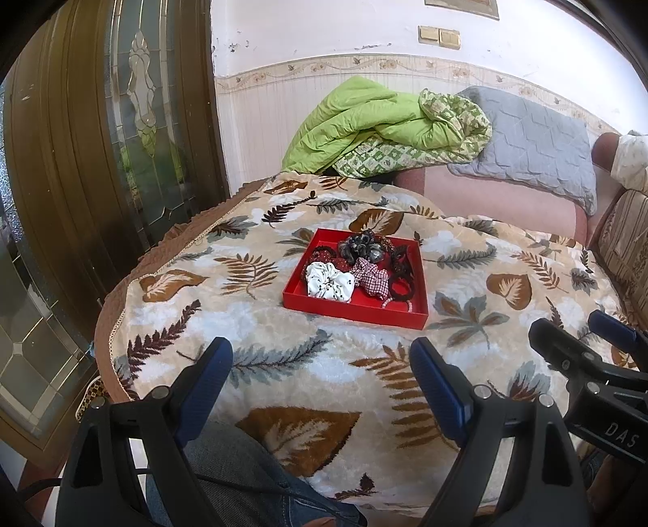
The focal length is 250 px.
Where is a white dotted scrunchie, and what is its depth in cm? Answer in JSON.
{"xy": [328, 284], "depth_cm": 39.8}
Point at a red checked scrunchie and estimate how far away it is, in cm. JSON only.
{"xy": [371, 278], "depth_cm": 43.2}
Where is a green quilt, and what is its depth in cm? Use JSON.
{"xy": [377, 126], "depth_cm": 73.6}
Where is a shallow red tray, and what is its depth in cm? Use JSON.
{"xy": [348, 311], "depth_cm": 39.3}
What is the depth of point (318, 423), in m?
0.264
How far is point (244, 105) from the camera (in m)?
1.007
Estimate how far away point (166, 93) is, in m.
0.683
